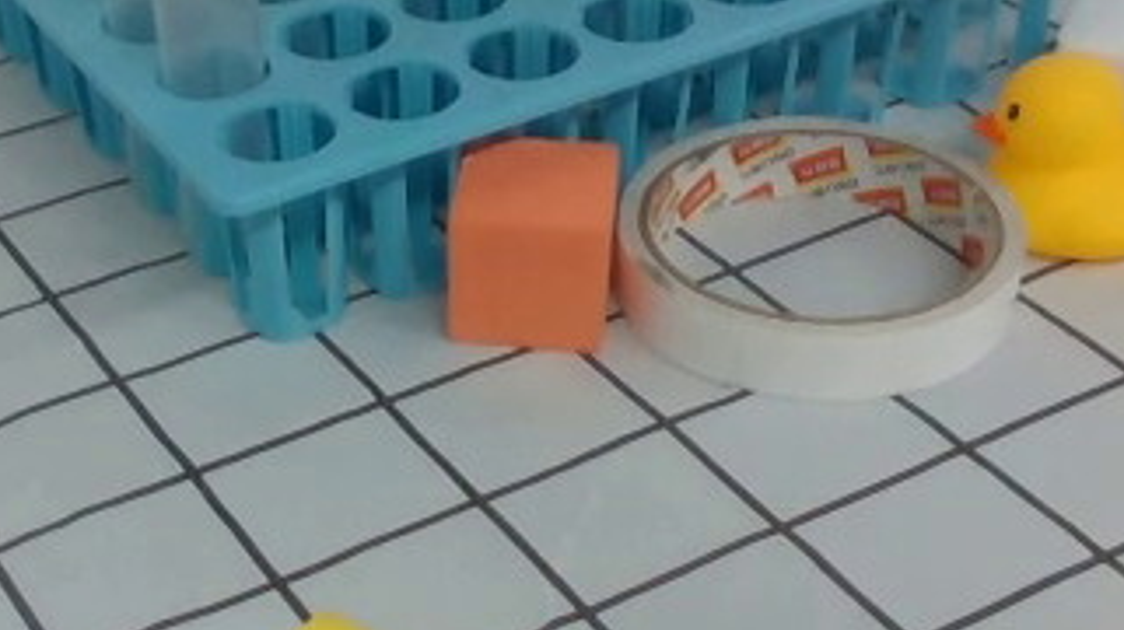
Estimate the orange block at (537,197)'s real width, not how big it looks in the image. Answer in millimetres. 37 millimetres
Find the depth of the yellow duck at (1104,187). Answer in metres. 0.503 metres
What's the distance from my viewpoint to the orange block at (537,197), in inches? 18.8 inches
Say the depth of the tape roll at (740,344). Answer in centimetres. 47.5 centimetres
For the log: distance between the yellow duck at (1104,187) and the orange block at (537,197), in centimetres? 13.8 centimetres
